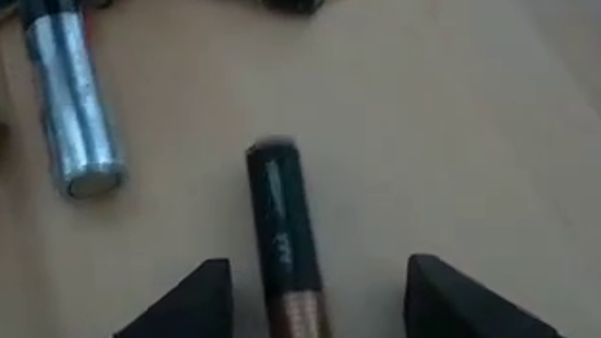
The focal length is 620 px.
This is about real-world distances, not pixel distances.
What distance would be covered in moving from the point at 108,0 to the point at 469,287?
0.323 ft

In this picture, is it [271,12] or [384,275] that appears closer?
[384,275]

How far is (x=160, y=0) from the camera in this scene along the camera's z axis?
0.464 ft

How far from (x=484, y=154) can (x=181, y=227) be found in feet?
0.203

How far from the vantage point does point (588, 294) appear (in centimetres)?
11.7

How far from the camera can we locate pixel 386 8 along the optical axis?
0.144 m

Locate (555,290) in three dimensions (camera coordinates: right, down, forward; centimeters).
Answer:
(4.6, 2.2, 11.7)

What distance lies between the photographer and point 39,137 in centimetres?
12.4

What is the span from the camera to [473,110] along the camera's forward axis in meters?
0.133

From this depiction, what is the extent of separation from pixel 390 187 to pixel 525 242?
0.088 ft

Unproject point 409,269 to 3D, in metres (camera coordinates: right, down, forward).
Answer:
(0.018, 0.017, 0.108)

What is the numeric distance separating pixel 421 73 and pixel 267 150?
0.040 meters

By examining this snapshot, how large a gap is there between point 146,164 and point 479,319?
71 mm

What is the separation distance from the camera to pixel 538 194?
0.126 metres

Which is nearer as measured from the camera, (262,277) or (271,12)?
(262,277)

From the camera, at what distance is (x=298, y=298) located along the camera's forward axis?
0.352 ft

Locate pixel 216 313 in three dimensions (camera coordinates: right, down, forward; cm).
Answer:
(-1.1, 1.9, 8.3)

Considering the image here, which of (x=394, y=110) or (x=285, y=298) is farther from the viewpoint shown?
(x=394, y=110)

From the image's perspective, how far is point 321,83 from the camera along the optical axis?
0.440 ft

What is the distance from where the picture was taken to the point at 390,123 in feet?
0.429
